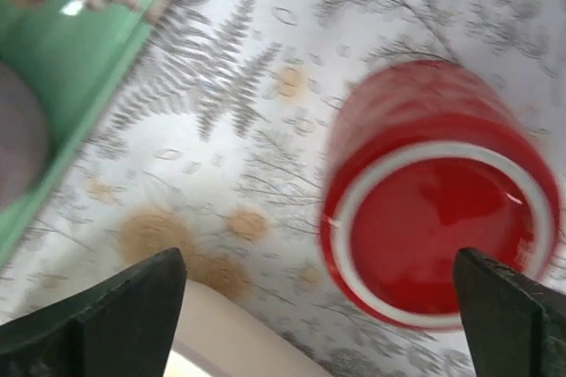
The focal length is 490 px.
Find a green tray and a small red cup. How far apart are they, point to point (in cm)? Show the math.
Green tray: at (69, 53), depth ≈ 23.0 cm
Small red cup: at (441, 185), depth ≈ 15.7 cm
Difference in the image plane ≈ 16.9 cm
Depth difference = 23.0 - 15.7 = 7.3 cm
Distance = sqrt(difference in the image plane^2 + depth difference^2) = sqrt(16.9^2 + 7.3^2) = 18.4 cm
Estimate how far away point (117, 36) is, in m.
0.225
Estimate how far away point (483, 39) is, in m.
0.213
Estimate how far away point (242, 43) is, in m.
0.224
